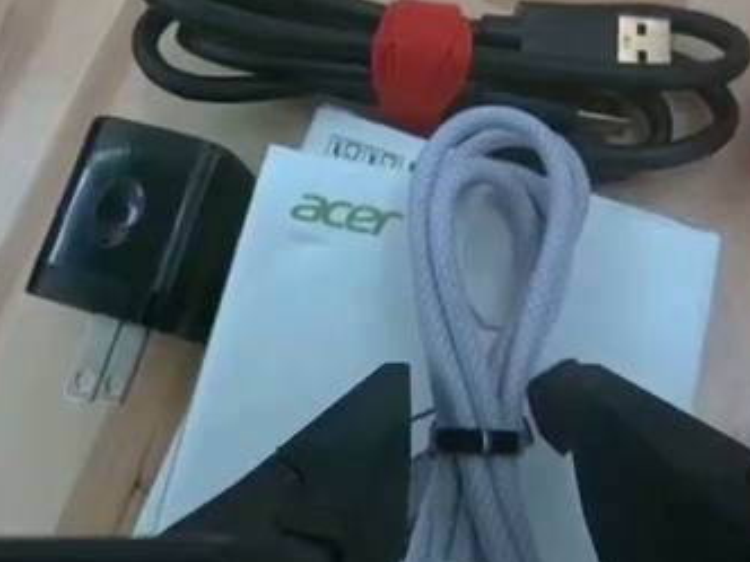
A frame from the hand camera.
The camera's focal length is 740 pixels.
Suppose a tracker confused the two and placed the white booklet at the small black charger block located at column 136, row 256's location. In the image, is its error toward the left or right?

left

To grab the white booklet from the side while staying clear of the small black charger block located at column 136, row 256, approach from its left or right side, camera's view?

right

